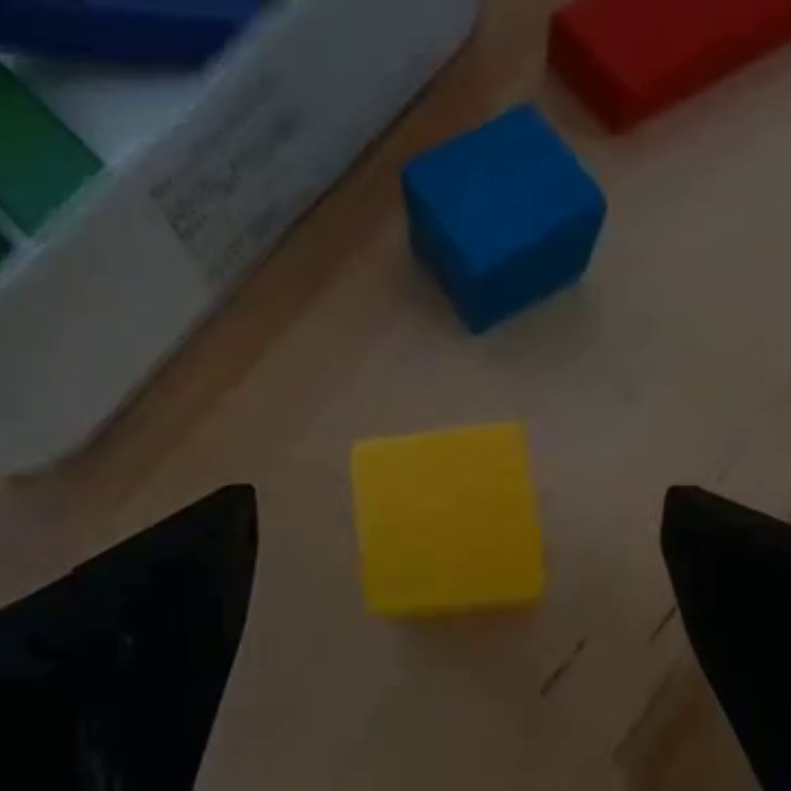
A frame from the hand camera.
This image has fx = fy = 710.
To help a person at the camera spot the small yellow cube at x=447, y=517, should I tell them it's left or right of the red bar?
Left.
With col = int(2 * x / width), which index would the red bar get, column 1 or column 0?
Column 1.
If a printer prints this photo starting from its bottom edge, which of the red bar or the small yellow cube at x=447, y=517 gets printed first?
The small yellow cube.
